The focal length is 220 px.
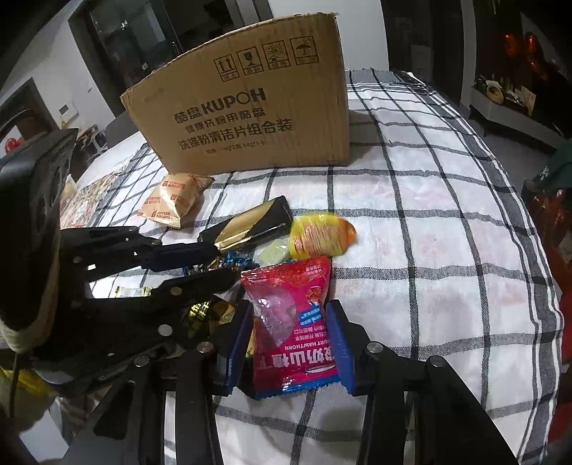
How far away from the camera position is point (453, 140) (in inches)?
7.80

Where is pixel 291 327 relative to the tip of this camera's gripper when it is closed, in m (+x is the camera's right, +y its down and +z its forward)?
(0.000, 0.007, -0.016)

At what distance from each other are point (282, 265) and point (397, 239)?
88 mm

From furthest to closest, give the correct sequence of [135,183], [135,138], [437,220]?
1. [135,138]
2. [135,183]
3. [437,220]

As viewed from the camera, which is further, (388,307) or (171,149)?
(171,149)

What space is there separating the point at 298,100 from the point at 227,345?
0.177 meters

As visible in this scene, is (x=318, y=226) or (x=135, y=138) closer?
(x=318, y=226)

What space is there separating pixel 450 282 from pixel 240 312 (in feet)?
0.453

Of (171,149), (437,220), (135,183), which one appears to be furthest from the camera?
(135,183)

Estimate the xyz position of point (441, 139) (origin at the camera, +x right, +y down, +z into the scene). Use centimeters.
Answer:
(19.0, -13.4, 20.3)

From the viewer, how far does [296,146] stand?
0.197 metres

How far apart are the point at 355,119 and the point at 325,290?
0.828 ft

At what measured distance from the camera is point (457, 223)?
5.62 inches

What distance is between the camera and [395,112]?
25.6 centimetres

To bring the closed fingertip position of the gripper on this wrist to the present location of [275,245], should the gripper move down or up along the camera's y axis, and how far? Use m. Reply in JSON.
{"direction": "up", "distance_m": 0.037}

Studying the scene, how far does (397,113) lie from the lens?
0.253 meters

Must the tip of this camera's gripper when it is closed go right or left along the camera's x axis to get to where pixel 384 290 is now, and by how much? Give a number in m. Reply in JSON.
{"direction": "right", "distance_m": 0.062}

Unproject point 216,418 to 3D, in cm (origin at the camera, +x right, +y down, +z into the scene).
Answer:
(-4.9, 11.5, 10.8)

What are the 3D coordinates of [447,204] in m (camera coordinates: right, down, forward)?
(0.138, -0.037, 0.155)

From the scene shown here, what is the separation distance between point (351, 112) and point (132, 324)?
1.142ft

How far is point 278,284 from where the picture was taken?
0.126m

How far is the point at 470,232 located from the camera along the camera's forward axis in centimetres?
13.6

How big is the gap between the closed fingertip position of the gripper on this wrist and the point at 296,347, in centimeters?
2.7

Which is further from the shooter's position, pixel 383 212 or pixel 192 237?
pixel 192 237

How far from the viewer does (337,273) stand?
0.149 meters

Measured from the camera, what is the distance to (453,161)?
7.08 inches

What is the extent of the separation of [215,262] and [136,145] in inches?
24.98
